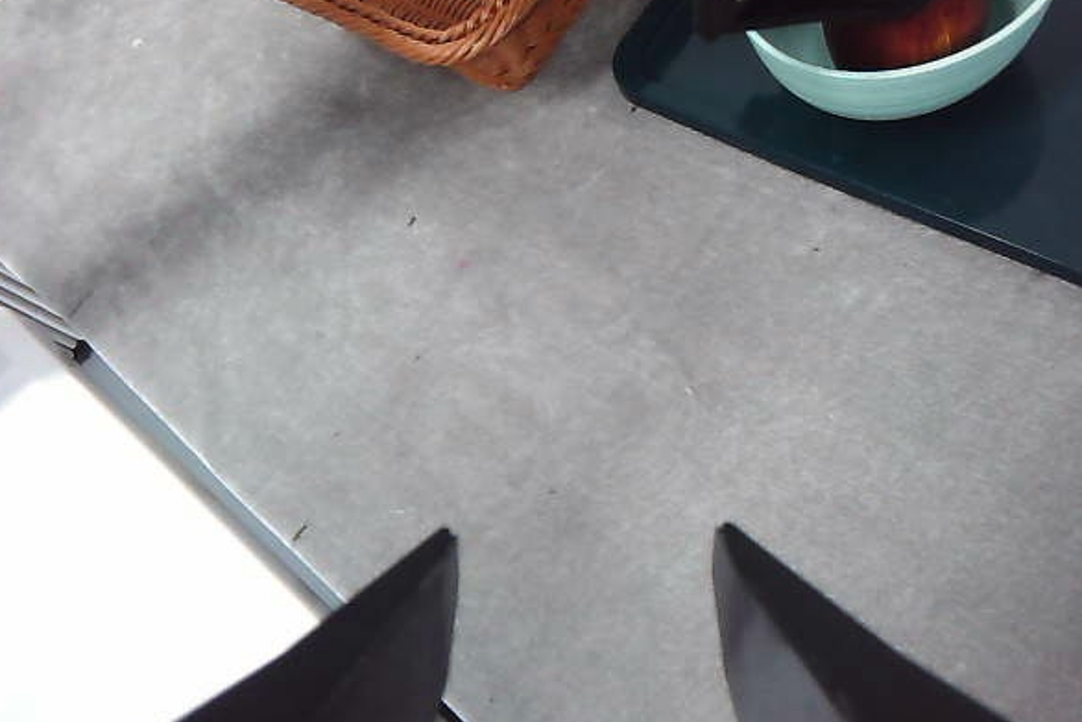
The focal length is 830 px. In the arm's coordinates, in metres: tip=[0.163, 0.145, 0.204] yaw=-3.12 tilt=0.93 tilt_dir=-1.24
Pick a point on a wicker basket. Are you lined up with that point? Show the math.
Wicker basket: at (495, 28)
Spot straight below the gripper: (789, 695)
Gap right in the image: about -0.085 m
Gap up in the image: about 0.264 m
Image right, in the arm's axes = (cos(yaw), sin(yaw)) = (cos(-3.12), sin(-3.12)) = (-1.000, -0.022)
Image up, in the arm's axes = (-sin(yaw), cos(yaw)) = (0.022, -1.000)
Move = gap right * image right + gap up * image up = -0.085 * (-1.000, -0.022) + 0.264 * (0.022, -1.000) = (0.091, -0.262) m
Goal = tip + move = (0.163, 0.145) + (0.091, -0.262) = (0.254, -0.117) m
Length of the move = sqrt(0.091^2 + (-0.262)^2) = 0.277 m
Lined up (within 0.02 m)? 0.277 >= 0.02, so no
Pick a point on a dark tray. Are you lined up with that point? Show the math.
Dark tray: at (1036, 170)
Spot straight below the gripper: (789, 695)
Gap right in the image: about 0.112 m
Gap up in the image: about 0.179 m
Image right, in the arm's axes = (cos(yaw), sin(yaw)) = (cos(-3.12), sin(-3.12)) = (-1.000, -0.022)
Image up, in the arm's axes = (-sin(yaw), cos(yaw)) = (0.022, -1.000)
Move = gap right * image right + gap up * image up = 0.112 * (-1.000, -0.022) + 0.179 * (0.022, -1.000) = (-0.108, -0.181) m
Goal = tip + move = (0.163, 0.145) + (-0.108, -0.181) = (0.055, -0.036) m
Length of the move = sqrt((-0.108)^2 + (-0.181)^2) = 0.211 m
Lined up (within 0.02 m)? 0.211 >= 0.02, so no
